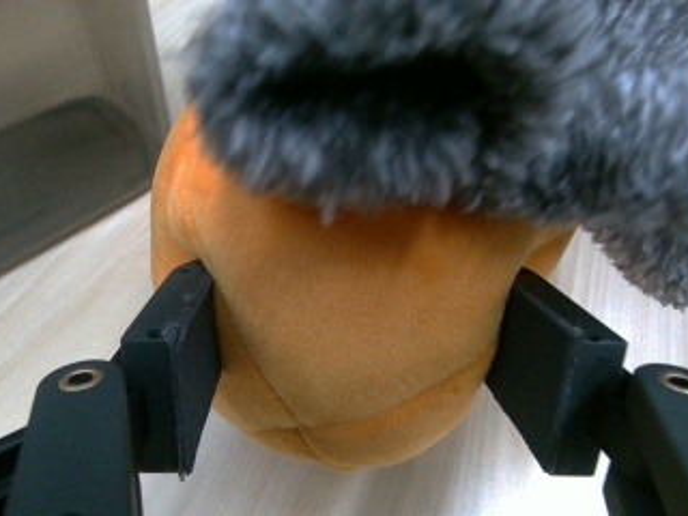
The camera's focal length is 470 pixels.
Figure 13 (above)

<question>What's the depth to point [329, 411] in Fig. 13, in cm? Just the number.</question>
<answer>8.3</answer>
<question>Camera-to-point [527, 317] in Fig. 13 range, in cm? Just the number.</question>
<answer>8.5</answer>
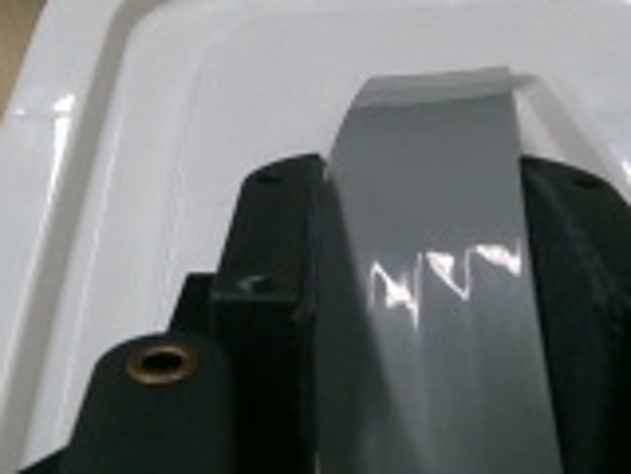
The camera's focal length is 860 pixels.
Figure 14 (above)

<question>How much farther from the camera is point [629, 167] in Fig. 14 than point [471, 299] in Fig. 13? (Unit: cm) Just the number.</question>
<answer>6.0</answer>
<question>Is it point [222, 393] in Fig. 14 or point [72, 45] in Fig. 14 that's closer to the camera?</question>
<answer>point [222, 393] in Fig. 14</answer>
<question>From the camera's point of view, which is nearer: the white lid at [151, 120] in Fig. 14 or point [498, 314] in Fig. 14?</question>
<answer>point [498, 314] in Fig. 14</answer>
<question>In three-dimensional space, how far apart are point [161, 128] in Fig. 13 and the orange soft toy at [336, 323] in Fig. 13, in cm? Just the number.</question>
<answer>19.5</answer>
